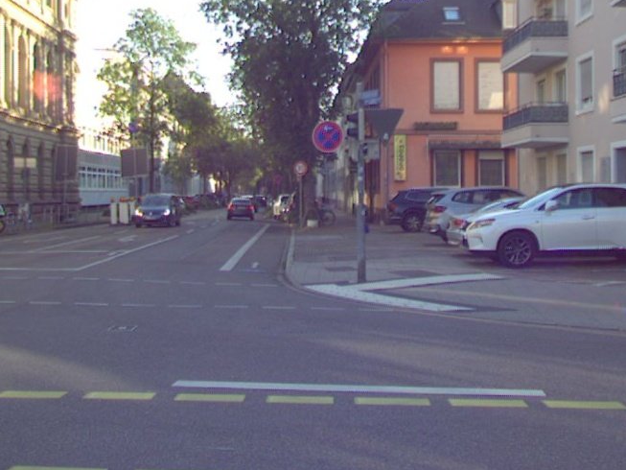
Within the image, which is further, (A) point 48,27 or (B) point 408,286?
(A) point 48,27

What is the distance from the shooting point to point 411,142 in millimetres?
43581

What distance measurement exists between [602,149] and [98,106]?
154ft

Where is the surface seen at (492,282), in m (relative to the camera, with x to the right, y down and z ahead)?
(3.09, 0.78, 16.84)

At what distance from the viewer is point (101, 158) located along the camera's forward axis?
78.2m

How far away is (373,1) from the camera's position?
128 feet

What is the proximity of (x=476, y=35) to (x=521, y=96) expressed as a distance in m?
7.12

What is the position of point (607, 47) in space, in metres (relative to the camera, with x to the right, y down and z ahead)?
(8.07, -5.04, 26.53)

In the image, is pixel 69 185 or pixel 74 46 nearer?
pixel 69 185

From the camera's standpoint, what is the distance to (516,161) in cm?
3711

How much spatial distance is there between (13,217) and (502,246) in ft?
90.8

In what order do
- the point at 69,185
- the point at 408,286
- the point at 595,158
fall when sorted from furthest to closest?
the point at 69,185 → the point at 595,158 → the point at 408,286

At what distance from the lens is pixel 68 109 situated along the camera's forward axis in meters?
63.4

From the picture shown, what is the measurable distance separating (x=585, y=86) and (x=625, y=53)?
318cm

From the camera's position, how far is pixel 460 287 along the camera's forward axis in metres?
16.3

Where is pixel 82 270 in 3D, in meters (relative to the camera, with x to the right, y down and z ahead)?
(-5.00, 0.73, 20.54)

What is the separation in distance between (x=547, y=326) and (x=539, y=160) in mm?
23330

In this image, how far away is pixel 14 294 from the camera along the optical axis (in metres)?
15.1

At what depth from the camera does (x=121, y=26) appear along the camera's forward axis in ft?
218

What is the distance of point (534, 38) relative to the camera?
3021 centimetres

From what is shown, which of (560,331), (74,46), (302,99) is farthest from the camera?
(74,46)

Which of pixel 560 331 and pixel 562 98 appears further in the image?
pixel 562 98

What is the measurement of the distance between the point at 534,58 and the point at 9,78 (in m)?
31.5
